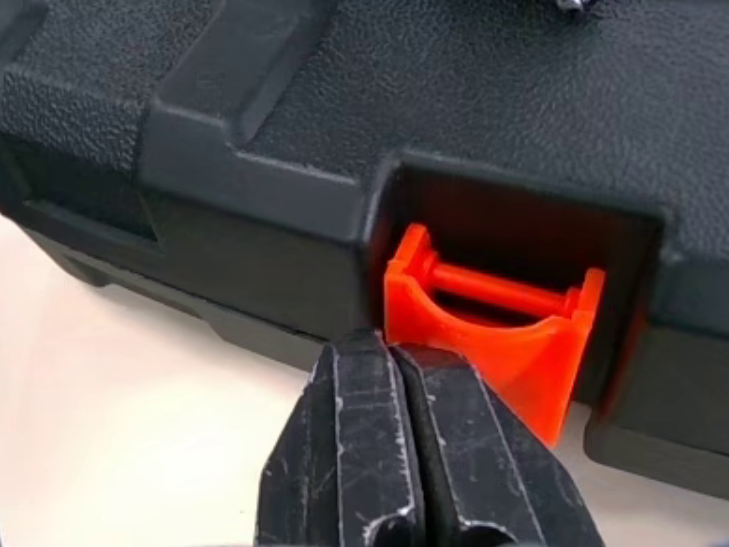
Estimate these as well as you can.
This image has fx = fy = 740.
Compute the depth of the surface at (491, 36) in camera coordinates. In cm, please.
11.8

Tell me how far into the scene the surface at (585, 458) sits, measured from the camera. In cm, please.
13.9

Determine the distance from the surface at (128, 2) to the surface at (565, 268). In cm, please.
8.8

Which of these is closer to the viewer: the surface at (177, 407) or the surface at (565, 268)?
surface at (565, 268)

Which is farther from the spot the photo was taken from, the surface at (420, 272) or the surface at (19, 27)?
surface at (19, 27)

